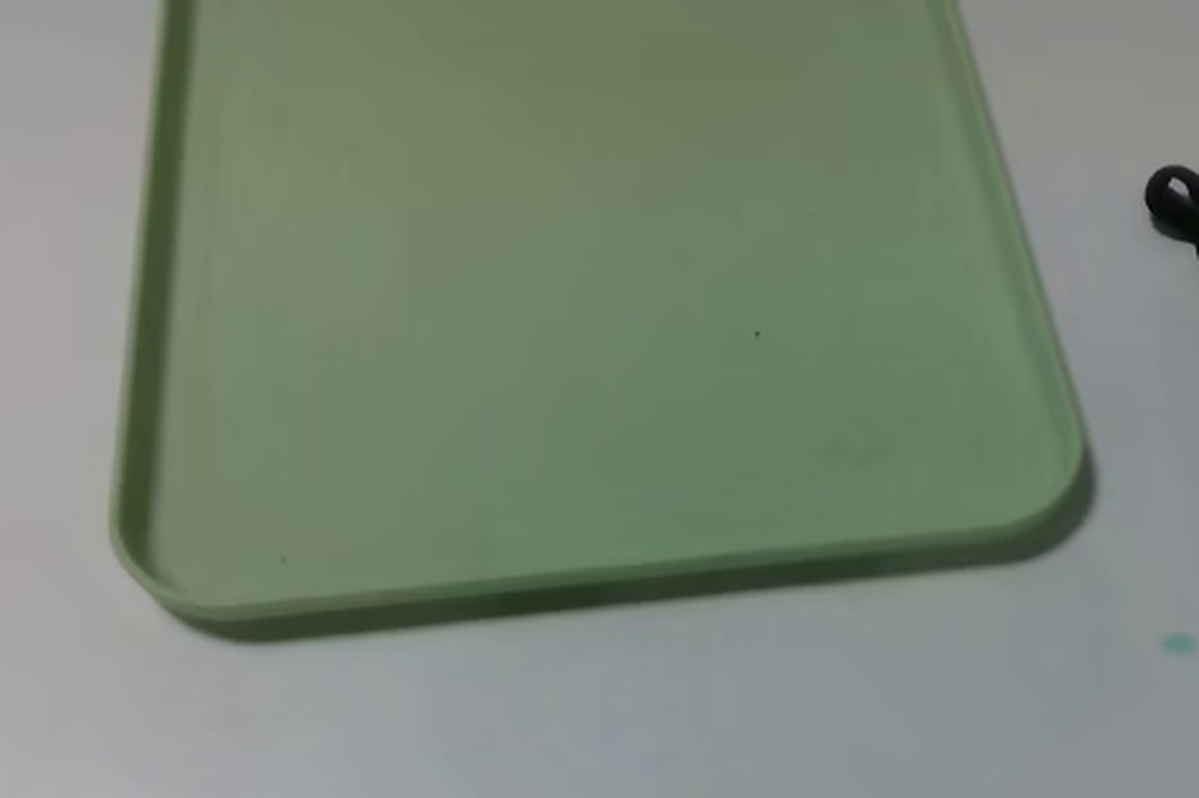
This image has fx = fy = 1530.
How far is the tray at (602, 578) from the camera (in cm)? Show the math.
Physical size ≈ 26.9 cm
Edges: (135, 317), (1050, 317)
Apparent size = 1050 - 135 = 915 px
Depth = focal length * physical size / apparent size = 1530 * 26.9 / 915 = 45.0 cm
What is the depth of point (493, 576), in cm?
40.8
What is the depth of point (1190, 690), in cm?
41.3
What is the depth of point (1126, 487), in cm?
44.7
